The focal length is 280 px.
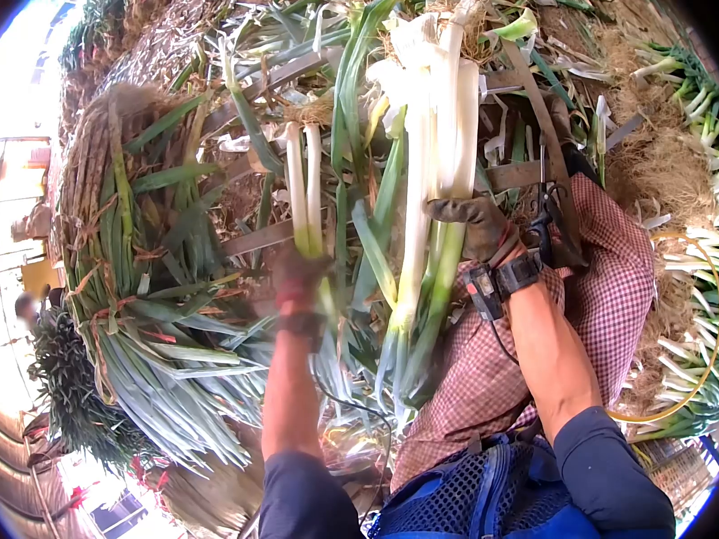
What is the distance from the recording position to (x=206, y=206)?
508 mm

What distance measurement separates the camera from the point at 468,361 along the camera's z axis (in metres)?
0.364

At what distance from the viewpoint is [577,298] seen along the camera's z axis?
365mm

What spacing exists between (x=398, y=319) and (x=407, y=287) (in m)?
0.061

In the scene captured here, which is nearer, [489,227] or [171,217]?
[489,227]

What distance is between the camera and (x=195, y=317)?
1.389 feet

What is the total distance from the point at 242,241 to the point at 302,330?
308 mm

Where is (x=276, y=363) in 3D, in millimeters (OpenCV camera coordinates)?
(-115, 129, 352)

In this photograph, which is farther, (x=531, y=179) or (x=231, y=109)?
(x=231, y=109)

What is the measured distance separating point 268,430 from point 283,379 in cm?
7.4

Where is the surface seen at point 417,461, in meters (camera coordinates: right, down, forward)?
(0.096, 0.309, 0.357)

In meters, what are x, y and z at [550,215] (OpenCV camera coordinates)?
(0.306, -0.086, 0.357)

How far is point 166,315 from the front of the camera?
39.7 cm

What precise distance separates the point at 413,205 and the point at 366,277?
0.684 feet

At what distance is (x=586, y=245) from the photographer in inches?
13.99

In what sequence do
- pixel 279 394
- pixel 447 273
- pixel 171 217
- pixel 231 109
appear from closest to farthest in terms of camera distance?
1. pixel 279 394
2. pixel 447 273
3. pixel 171 217
4. pixel 231 109

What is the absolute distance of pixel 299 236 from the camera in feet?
1.547

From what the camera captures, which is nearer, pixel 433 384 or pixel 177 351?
pixel 177 351

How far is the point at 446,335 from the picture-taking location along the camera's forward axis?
502 mm

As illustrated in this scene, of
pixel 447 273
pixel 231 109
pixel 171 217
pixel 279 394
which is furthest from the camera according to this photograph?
pixel 231 109

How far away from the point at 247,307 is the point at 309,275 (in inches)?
10.95

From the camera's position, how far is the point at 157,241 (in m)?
0.452

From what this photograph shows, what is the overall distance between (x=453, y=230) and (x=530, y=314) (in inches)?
5.51
